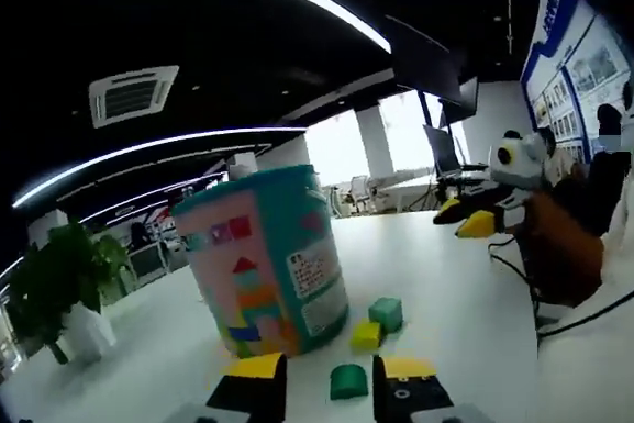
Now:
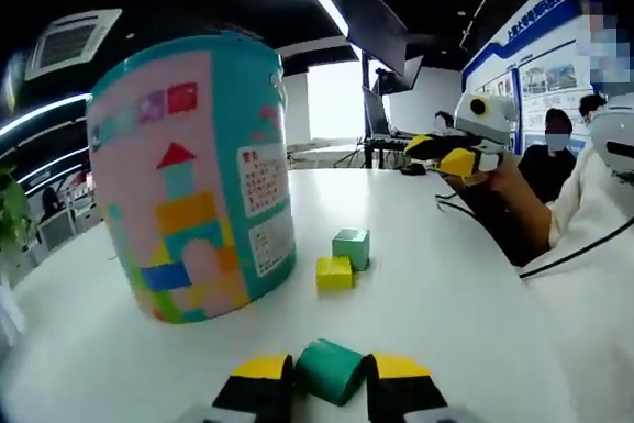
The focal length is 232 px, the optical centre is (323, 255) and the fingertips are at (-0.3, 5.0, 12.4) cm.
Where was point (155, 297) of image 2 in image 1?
[237, 344]
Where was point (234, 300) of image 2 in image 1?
[291, 351]
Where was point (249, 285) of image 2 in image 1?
[302, 343]
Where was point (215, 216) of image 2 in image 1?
[275, 301]
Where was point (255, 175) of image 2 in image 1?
[302, 270]
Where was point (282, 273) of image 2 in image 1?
[334, 328]
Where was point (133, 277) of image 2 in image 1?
[222, 329]
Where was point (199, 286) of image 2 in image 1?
[266, 341]
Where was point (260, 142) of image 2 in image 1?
[304, 245]
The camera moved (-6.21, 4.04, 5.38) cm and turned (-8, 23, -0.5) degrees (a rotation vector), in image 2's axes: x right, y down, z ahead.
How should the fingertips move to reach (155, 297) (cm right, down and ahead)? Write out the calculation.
Match in image 1: (237, 344)
Lens distortion: too large to triangulate
Depth by eye: about 14.2 cm
Right of the camera: about -13.0 cm
Down from the camera: about 3.3 cm
Offset = (right, down, depth) - fingertips = (-13.0, 3.3, 14.2) - (-0.3, 5.0, 12.4) = (-12.7, -1.7, 1.8) cm
Would the fingertips close on that exact spot? no
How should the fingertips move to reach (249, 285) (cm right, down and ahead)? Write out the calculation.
Match in image 1: (302, 343)
Lens distortion: small
With the camera's turn undone = (302, 343) rotated by (8, -23, 0.5) degrees = (201, 315)
Disparity in x = 201 - 249 = -48 px
Pixels from centre = 201 - 323 = -122 px
Depth = (focal length * move right - pixels from centre * move ahead) / disparity = (232 * (-6.21) - (-122) * 5.38) / (-48) = (-1440.72 - (-656.36)) / (-48) = -784.36 / (-48) = 16.3 cm
Right of the camera: about -5.4 cm
Down from the camera: about 2.2 cm
Offset = (right, down, depth) - fingertips = (-5.4, 2.2, 16.3) - (-0.3, 5.0, 12.4) = (-5.1, -2.8, 3.9) cm
Would the fingertips close on that exact spot? no
